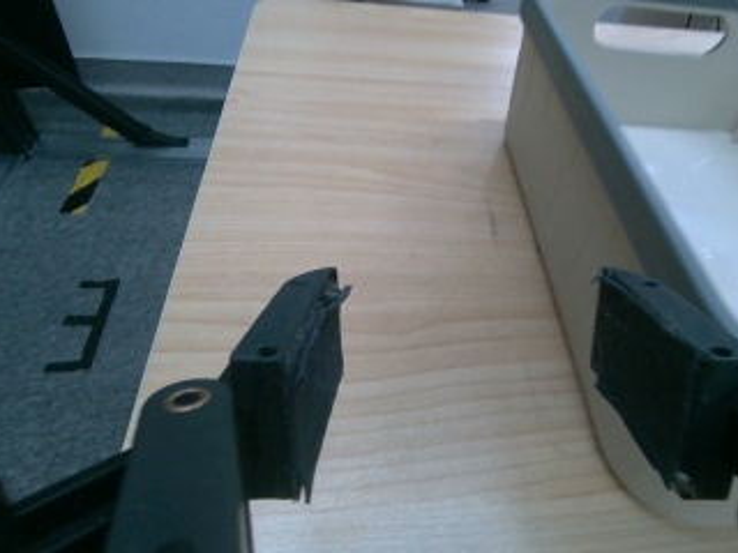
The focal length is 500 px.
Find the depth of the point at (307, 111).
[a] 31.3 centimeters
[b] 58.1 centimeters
[a] 31.3 centimeters
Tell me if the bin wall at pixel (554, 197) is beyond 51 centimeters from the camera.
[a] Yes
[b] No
[b] No
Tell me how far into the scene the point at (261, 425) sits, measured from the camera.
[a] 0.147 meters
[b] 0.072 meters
[b] 0.072 meters
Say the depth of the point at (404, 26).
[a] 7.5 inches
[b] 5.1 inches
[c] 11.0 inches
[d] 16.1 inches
[d] 16.1 inches
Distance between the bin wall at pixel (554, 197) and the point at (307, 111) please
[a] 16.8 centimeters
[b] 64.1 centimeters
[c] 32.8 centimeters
[a] 16.8 centimeters
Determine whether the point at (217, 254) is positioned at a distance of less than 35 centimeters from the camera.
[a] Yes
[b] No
[a] Yes
